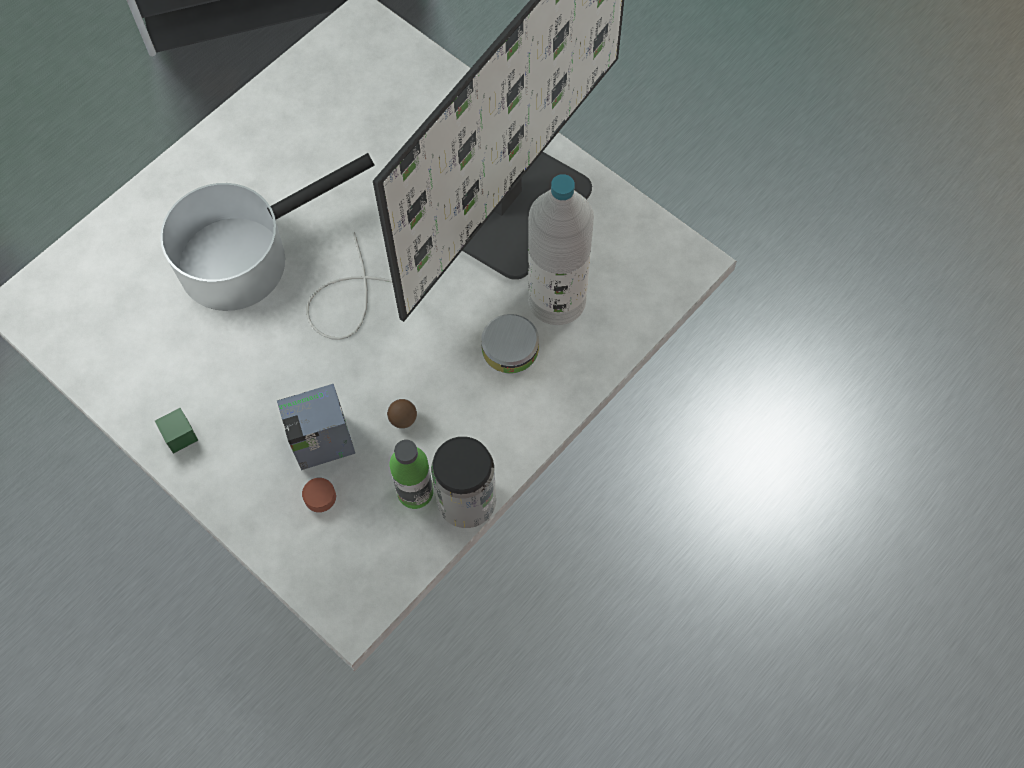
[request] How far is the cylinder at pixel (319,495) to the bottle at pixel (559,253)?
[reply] 0.47m
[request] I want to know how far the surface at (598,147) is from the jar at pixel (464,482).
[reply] 1.70m
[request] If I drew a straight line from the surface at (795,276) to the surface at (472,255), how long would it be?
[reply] 1.28m
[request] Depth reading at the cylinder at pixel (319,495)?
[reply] 1.75m
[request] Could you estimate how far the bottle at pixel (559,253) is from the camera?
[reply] 1.69m
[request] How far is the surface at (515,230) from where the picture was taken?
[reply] 1.94m
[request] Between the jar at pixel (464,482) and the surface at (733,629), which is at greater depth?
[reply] the surface at (733,629)
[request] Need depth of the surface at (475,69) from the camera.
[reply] 1.55m
